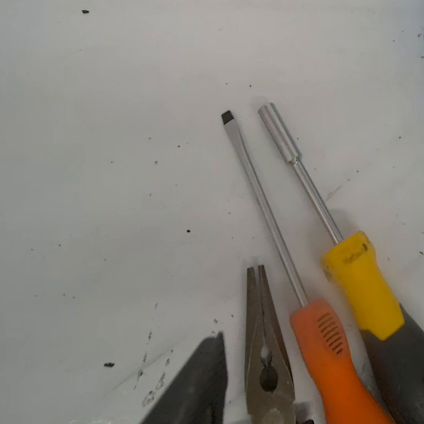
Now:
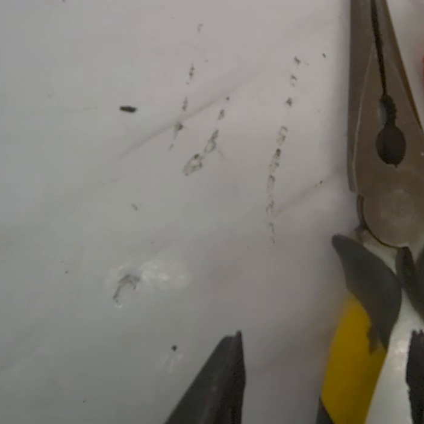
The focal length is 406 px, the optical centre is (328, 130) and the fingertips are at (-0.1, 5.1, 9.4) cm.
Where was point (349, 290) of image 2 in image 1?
out of view
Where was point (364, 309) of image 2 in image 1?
out of view
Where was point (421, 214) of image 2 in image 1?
[287, 423]
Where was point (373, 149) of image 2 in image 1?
[257, 383]
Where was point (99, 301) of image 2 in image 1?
out of view
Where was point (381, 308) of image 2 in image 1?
out of view
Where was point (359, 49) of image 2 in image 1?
[250, 317]
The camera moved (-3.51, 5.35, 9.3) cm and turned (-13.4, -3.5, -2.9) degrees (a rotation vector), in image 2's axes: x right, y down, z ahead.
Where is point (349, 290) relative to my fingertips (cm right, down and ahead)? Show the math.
Same point in image 1: out of view, so can't triangulate
Estimated depth: about 10.4 cm
Right of the camera: about 0.5 cm
Down from the camera: about 3.8 cm
Offset = (right, down, depth) - fingertips = (0.5, 3.8, 10.4) - (-0.1, 5.1, 9.4) = (0.6, -1.3, 1.0) cm
Is that point where the fingertips would close? maybe
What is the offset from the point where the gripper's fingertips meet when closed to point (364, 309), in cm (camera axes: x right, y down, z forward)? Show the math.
Same point in image 1: out of view, so can't triangulate
Estimated depth: about 10.2 cm
Right of the camera: about 0.9 cm
Down from the camera: about 4.2 cm
Offset = (right, down, depth) - fingertips = (0.9, 4.2, 10.2) - (-0.1, 5.1, 9.4) = (1.0, -0.9, 0.8) cm
Is that point where the fingertips would close? maybe
